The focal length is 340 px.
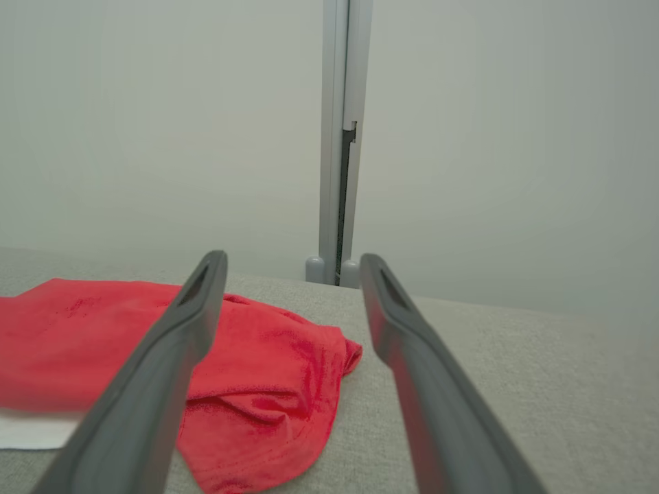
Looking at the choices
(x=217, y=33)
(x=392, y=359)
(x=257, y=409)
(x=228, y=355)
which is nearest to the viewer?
(x=392, y=359)

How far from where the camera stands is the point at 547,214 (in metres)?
0.558

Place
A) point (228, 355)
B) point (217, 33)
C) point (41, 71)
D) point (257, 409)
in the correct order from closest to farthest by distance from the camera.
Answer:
point (257, 409), point (228, 355), point (217, 33), point (41, 71)

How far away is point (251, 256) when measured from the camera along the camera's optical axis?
27.12 inches

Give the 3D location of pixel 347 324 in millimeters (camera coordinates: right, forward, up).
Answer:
(16, 313, -71)

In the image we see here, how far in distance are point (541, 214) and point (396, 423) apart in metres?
0.477

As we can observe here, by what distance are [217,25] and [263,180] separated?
256 mm

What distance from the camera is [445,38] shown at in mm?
473

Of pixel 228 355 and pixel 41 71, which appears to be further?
pixel 41 71

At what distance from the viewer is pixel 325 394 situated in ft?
0.716

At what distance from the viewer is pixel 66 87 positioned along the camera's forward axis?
590 mm

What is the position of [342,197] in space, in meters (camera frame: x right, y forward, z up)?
(0.022, 0.618, 0.090)

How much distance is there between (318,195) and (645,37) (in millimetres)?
490

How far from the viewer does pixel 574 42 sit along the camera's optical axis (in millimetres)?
452

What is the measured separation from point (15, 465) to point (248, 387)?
0.469 feet

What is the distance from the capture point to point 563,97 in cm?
48.3

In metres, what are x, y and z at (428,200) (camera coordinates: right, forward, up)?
(0.163, 0.580, 0.079)

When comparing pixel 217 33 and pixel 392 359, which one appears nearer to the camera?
pixel 392 359

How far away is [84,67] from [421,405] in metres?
0.777

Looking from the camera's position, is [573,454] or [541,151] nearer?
[573,454]

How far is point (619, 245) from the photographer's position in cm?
55.9

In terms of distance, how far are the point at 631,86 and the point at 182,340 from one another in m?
0.630

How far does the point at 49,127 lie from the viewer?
63.5cm
